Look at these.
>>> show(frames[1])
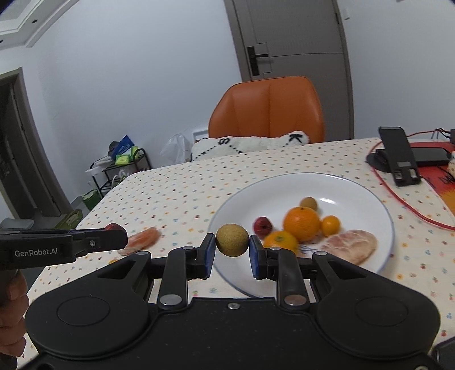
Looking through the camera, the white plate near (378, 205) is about 0.208m away.
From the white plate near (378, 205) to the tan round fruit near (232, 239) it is 0.187m.
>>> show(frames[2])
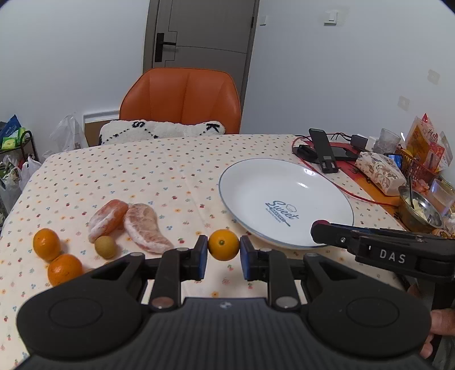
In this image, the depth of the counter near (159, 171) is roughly 0.377m.
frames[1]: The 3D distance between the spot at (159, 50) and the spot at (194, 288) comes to 1.835m.
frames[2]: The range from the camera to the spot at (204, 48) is 1.410m.
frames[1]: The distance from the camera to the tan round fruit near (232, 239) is 0.133m.
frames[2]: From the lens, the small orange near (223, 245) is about 0.142m away.
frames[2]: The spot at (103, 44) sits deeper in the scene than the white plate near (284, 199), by 0.740m.
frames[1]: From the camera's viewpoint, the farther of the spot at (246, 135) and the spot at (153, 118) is the spot at (153, 118).
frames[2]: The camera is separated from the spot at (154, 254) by 0.230m.
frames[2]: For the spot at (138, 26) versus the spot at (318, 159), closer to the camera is the spot at (318, 159).
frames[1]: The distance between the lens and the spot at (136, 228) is 0.341m.
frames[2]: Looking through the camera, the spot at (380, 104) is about 0.716m away.
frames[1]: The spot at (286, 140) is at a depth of 0.687m.
